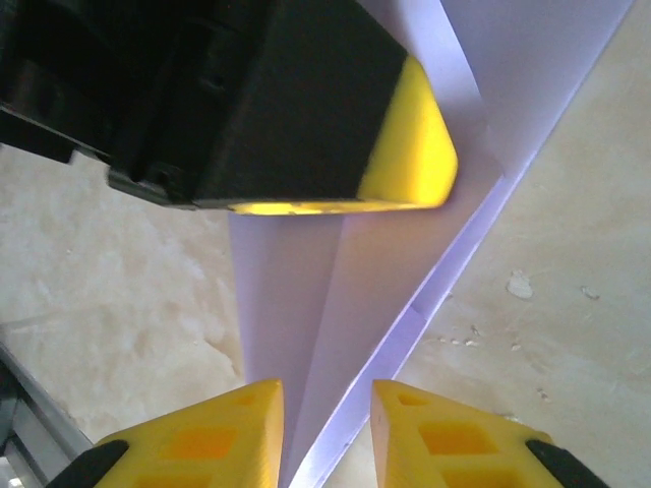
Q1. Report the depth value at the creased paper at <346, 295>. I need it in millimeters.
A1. around 139 mm

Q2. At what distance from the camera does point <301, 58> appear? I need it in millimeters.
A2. around 85 mm

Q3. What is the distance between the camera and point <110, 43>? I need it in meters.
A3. around 0.071 m

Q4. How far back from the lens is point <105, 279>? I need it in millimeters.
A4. around 229 mm

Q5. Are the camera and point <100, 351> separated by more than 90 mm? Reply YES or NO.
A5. YES

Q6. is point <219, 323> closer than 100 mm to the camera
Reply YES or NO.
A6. NO

